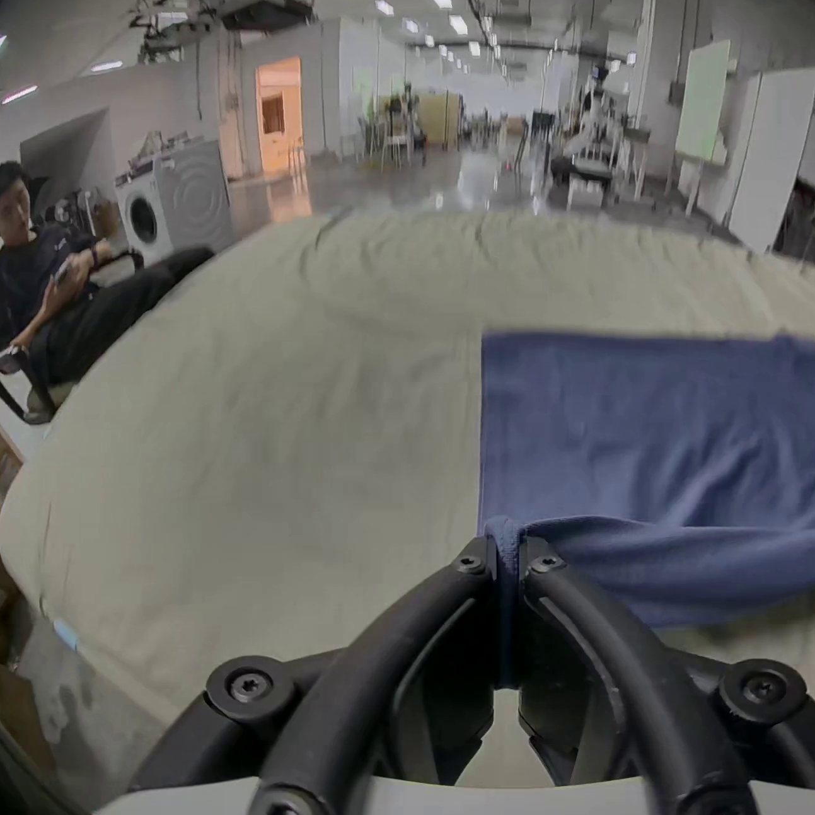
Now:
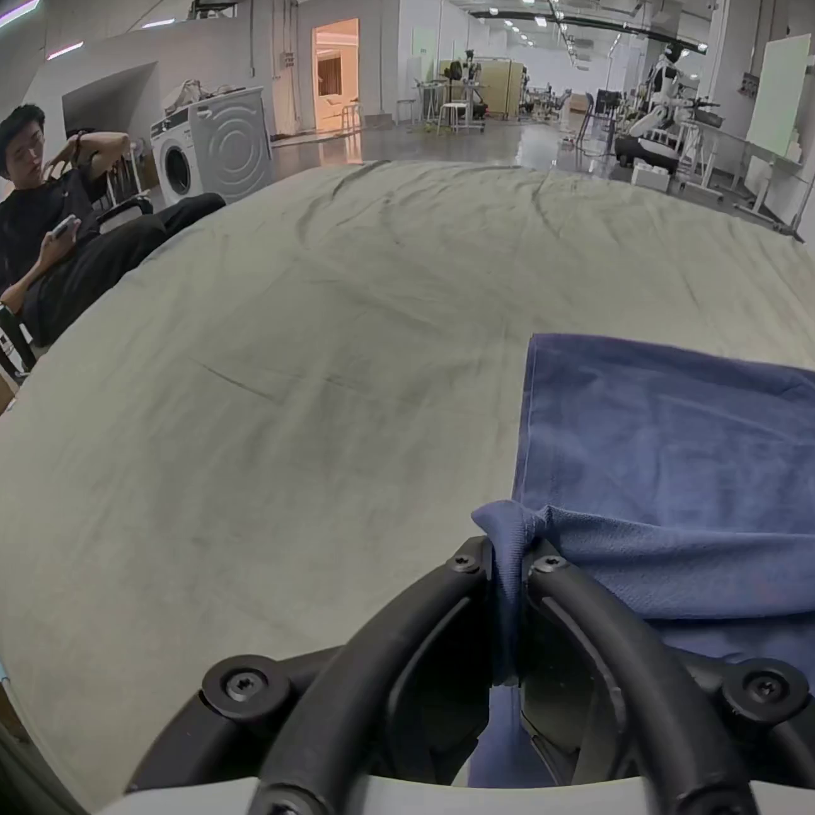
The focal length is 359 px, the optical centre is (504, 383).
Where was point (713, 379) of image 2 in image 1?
[604, 348]
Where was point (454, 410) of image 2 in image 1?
[444, 378]
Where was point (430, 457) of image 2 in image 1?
[434, 402]
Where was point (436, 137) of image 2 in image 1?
[380, 172]
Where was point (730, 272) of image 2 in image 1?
[631, 277]
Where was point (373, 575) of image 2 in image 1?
[412, 461]
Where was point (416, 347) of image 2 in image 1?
[413, 348]
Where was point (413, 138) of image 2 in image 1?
[358, 175]
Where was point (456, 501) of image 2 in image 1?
[452, 421]
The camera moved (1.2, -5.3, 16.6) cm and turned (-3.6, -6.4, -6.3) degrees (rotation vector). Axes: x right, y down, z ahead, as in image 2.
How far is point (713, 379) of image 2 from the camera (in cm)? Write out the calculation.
In image 1: (604, 348)
Lens distortion: too large to triangulate
Estimated depth ~ 26.1 cm
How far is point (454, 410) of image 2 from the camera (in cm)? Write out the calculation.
In image 1: (444, 378)
Lens distortion: small
Corrected for the turn = (444, 378) rotated by (3.6, 6.4, 6.3) degrees = (487, 351)
Parallax in y = 351 - 410 = -59 px
Pixels from centre = 351 - 383 = -32 px
Depth = (focal length * move down - pixels from centre * move ahead) / parallax = (359 * (-5.3) - (-32) * 16.6) / (-59) = (-1902.7 - (-531.2)) / (-59) = -1371.5 / (-59) = 23.2 cm
